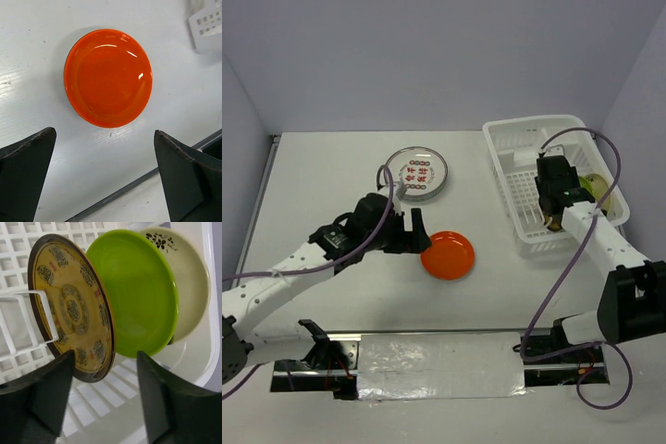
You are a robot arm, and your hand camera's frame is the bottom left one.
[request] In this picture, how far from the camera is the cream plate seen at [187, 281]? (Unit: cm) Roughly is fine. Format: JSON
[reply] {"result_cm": 20}
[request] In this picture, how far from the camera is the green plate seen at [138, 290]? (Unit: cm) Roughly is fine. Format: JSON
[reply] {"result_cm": 20}
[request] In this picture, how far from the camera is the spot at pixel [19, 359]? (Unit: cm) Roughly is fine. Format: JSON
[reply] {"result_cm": 24}
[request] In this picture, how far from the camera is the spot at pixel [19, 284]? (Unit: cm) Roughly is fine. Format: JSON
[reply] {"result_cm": 23}
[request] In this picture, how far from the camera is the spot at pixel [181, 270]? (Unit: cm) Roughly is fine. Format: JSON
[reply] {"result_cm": 20}
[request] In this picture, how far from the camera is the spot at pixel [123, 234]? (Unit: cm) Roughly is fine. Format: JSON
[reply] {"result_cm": 18}
